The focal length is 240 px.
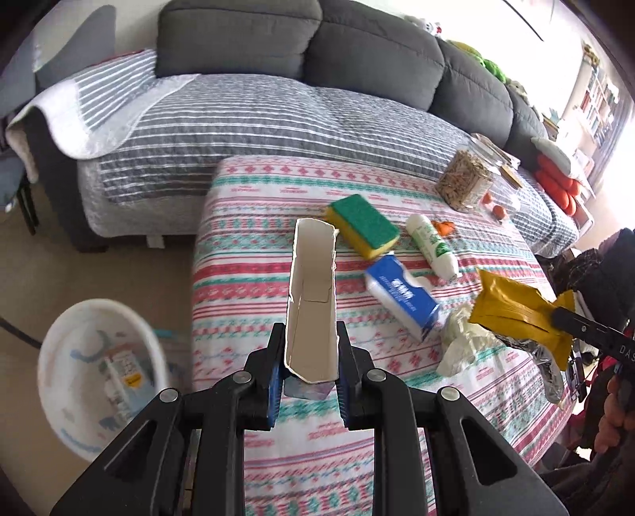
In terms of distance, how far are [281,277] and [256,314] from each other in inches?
2.05

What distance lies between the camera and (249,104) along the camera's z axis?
1.356ft

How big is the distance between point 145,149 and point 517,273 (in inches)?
31.31

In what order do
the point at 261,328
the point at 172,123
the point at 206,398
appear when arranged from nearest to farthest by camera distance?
the point at 206,398 < the point at 261,328 < the point at 172,123

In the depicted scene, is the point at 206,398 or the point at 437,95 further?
the point at 437,95

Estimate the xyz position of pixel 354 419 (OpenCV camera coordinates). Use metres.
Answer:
(0.013, 0.045, 0.061)

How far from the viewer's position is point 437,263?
305mm

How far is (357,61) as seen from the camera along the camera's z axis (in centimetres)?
63.9

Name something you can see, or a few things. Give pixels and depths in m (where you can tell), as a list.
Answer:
- white tube (432, 244): 0.313 m
- table (237, 254): 0.270 m
- opened white-and-blue cardboard box (312, 293)
- white plastic bin (64, 381)
- crumpled clear bag (462, 337)
- blue tissue pack (403, 296): 0.260 m

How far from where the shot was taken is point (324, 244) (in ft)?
0.407

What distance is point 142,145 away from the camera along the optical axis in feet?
1.115

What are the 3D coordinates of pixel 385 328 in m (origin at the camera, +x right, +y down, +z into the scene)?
(0.082, 0.066, 0.254)

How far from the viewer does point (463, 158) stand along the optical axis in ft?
1.274

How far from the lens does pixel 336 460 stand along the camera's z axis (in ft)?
0.531

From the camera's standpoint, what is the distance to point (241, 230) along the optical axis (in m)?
0.291

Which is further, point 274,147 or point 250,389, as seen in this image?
point 274,147

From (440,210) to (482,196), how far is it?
124mm

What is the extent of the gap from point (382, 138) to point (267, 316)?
45.5 cm
